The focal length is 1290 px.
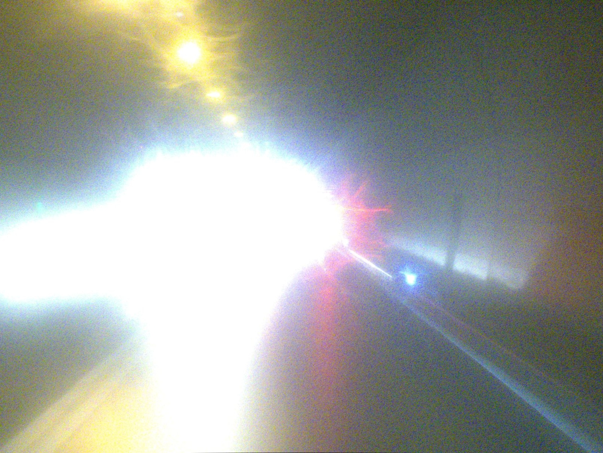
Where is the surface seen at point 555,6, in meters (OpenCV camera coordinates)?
(3.17, -2.73, 16.11)

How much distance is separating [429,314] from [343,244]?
9607 mm

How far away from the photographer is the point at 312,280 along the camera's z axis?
2755 centimetres

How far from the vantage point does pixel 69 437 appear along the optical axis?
850 centimetres

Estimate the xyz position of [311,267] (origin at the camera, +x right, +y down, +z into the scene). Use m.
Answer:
(0.22, 0.87, 27.50)

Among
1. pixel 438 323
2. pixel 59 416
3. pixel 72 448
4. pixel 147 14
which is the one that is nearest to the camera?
pixel 72 448

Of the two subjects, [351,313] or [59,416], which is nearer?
[59,416]

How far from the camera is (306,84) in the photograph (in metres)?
40.3

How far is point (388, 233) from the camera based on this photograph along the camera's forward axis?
90.1 ft

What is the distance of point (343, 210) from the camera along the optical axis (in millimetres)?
27592

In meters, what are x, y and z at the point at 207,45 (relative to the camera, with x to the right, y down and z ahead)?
(-2.04, -3.88, 27.87)

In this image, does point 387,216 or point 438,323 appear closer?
point 438,323

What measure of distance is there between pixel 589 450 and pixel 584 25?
7780mm

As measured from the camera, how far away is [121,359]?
1277 cm

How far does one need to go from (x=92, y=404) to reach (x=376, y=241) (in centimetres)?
1824

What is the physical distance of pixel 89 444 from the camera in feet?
27.6

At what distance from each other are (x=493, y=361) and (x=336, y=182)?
1526 centimetres

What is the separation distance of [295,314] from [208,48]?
6034 mm

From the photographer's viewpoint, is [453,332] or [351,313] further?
[351,313]

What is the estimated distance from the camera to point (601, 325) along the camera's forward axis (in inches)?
550

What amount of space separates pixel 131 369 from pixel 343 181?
16.1 m

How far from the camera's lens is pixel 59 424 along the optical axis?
29.4ft

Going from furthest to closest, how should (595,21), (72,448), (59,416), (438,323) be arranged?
(438,323) > (595,21) > (59,416) > (72,448)
